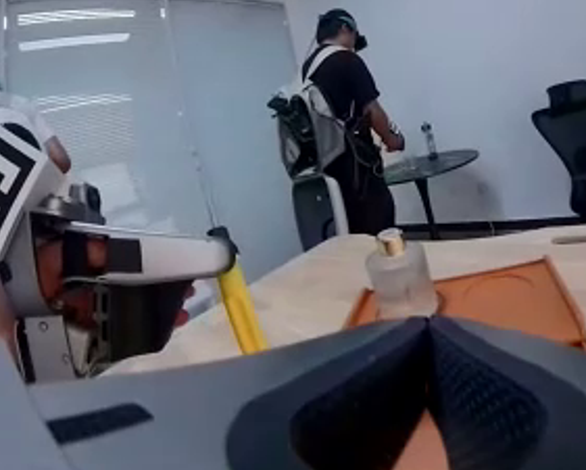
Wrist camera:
1. What's the distance to the container at pixel x=497, y=301 from the camera position? (in m) Answer in JSON.
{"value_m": 0.3}
2. Is the spot at x=242, y=74 in front of the spot at x=576, y=107, as seen from the camera? Answer in JSON.
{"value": false}
3. Is the spot at x=309, y=9 nearer to the camera than the spot at x=532, y=55, or the other way round? Answer in JSON.
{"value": "spot at x=532, y=55"}
4. Does the spot at x=549, y=128 lie beyond 0.74 meters of the camera? Answer in JSON.
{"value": true}
5. How far does the spot at x=363, y=5 lie from the point of view of this shot? (in m) Answer in JSON.
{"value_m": 2.1}
6. What's the distance to the spot at x=151, y=55 from the camera position? (in m) Answer in JSON.
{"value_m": 2.0}
